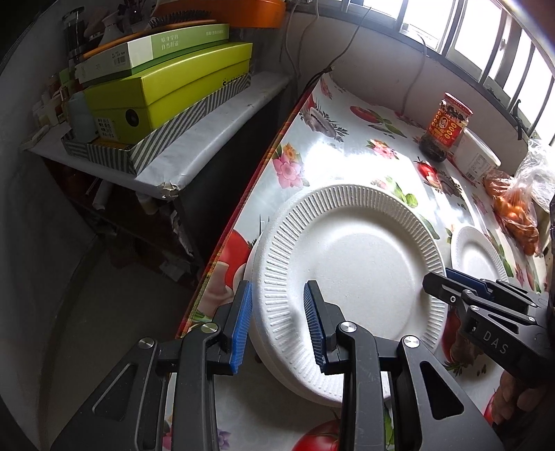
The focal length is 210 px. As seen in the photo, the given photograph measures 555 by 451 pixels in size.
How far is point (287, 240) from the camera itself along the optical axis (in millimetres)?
139

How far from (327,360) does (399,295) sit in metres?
0.115

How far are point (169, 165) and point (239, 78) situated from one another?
0.237 metres

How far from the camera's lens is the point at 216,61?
0.230 meters

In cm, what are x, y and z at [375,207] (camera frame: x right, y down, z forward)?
(8.6, -2.2, 17.0)

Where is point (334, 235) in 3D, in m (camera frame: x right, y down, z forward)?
(0.044, 0.002, 0.158)

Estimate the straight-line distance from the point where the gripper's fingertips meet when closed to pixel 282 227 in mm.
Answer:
40

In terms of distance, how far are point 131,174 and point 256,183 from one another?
15.6 cm

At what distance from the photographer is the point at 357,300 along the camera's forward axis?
141mm

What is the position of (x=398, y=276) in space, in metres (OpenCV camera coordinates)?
(0.101, 0.036, 0.154)

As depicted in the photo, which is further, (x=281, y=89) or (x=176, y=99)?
(x=281, y=89)

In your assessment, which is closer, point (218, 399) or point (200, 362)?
point (200, 362)

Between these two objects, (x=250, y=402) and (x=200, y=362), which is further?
(x=250, y=402)

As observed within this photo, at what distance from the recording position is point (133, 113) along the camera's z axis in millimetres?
179

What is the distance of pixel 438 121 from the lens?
265 mm

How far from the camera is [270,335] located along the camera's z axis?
0.107 m

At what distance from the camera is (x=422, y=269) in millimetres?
157

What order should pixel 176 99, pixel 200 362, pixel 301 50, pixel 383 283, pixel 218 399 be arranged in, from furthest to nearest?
pixel 301 50
pixel 176 99
pixel 383 283
pixel 218 399
pixel 200 362

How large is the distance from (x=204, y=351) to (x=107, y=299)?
3.164 feet

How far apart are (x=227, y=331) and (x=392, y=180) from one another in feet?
0.863

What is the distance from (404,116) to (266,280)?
1.838 feet

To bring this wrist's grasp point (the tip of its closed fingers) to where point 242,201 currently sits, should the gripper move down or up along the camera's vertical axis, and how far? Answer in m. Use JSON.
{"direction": "up", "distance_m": 0.061}

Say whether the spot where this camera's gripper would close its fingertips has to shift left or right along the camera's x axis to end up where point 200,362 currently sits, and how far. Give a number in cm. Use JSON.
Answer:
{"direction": "left", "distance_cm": 2.5}

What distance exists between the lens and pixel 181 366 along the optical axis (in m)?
0.055

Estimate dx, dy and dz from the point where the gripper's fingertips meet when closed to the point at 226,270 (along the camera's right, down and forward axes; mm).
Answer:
(-34, -9, 14)

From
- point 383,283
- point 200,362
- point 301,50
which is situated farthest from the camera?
point 301,50

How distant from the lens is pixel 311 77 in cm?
45.1
